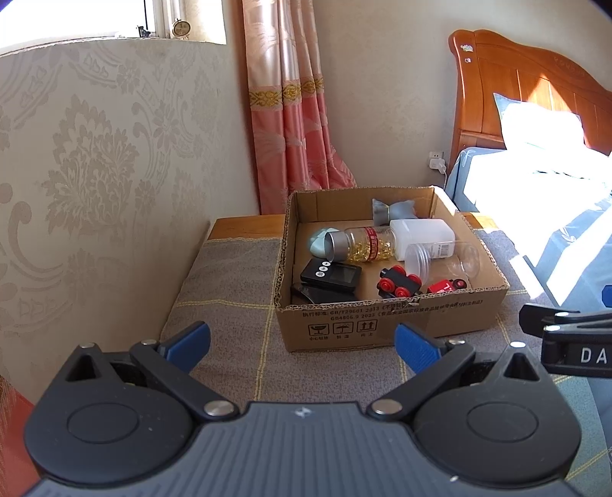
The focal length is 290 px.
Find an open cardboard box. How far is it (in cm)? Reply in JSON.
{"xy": [383, 321], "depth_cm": 27.0}
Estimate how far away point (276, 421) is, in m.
0.055
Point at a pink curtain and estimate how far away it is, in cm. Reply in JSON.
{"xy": [291, 115], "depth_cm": 79.0}
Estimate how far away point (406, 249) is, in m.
0.348
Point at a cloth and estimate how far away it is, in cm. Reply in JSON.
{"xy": [230, 275], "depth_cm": 40.1}
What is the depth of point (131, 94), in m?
0.256
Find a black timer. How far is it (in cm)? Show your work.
Location: (331, 273)
Edge pixels: (303, 270), (359, 281)
Size in the image = sqrt((359 - 303)^2 + (281 - 270)^2) = 57 px
Real size: about 7.0 cm
Depth = focal length * real size / size in the image = 290 * 7.0 / 57 = 35.6 cm
